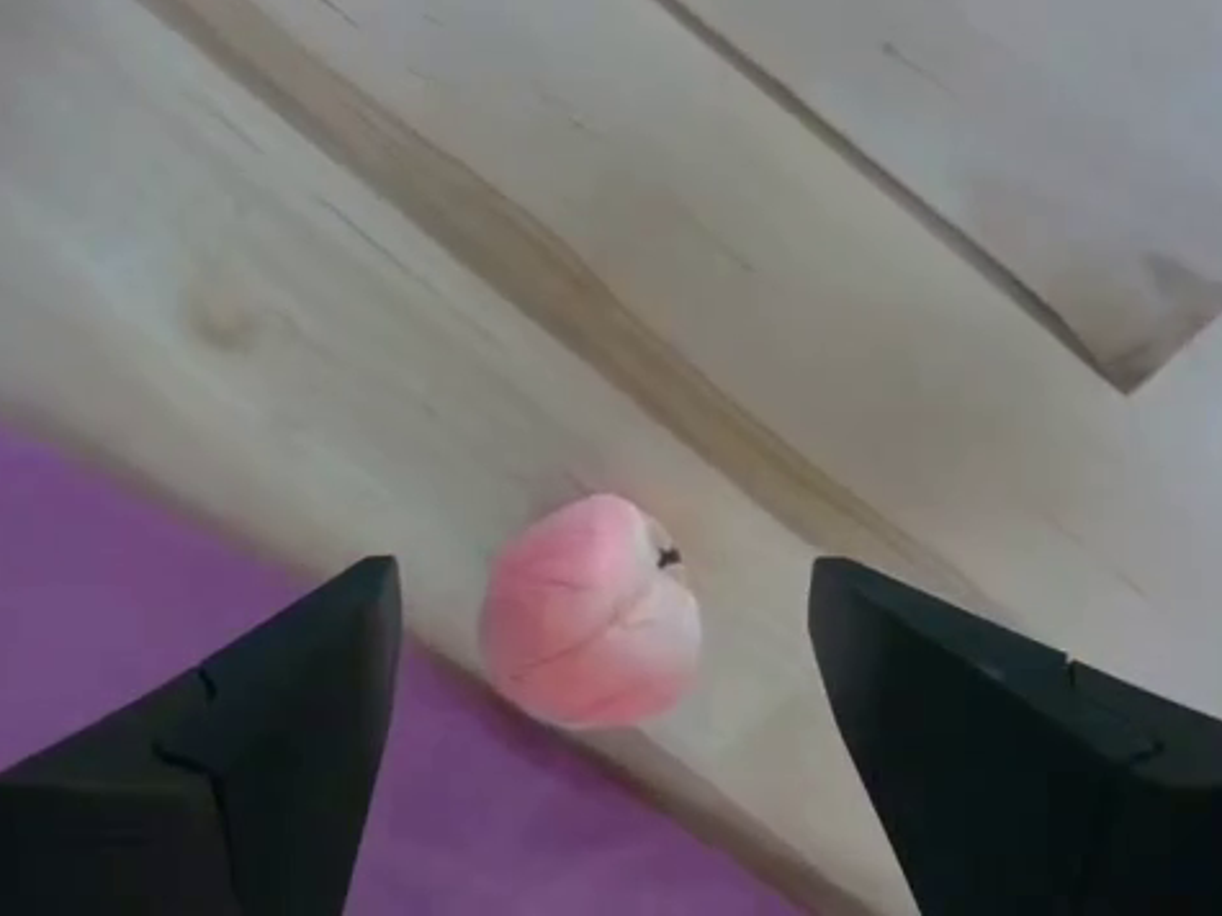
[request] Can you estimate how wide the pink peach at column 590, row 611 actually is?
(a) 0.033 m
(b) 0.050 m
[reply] a
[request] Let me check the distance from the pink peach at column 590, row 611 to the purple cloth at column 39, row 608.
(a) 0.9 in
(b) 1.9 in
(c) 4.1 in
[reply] c
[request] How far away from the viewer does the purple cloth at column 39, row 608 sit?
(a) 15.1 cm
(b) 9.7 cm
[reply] a
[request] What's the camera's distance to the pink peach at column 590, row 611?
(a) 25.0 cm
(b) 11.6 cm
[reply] b
